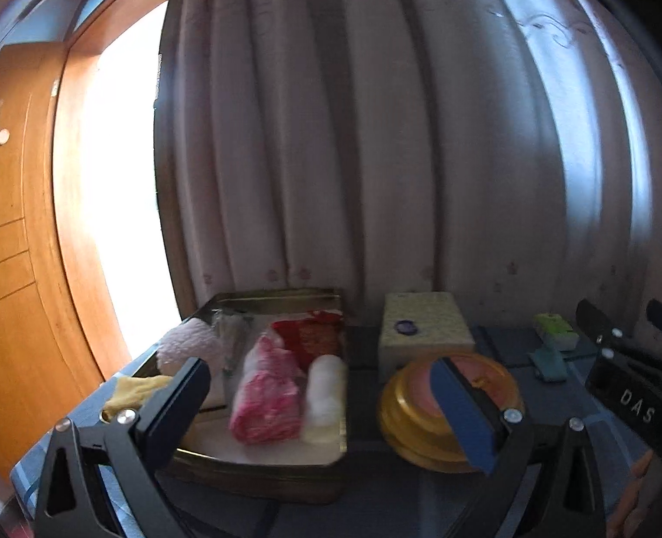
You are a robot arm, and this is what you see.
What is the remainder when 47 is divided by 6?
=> It is 5
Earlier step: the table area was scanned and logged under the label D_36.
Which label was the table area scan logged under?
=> D_36
What's the length of the vector from the rectangular metal tin at x=257, y=467 to the pink rolled cloth at x=267, y=399? Use centimeters.
=> Estimated: 5.8 cm.
Find the distance between the round yellow tin at x=414, y=424 and the yellow cloth at x=138, y=388. Use centimeters.
=> My estimate is 18.8 cm.
How far back from the lens is the rectangular metal tin at x=257, y=467? Use centimeters.
=> Somewhere near 10.6 cm.
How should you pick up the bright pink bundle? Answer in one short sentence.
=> Close the gripper gently around its middle and lift it slowly so it keeps its shape.
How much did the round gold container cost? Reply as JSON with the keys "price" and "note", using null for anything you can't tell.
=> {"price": null, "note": "The price can't be told from the photo."}
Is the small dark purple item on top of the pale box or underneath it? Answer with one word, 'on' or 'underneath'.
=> On
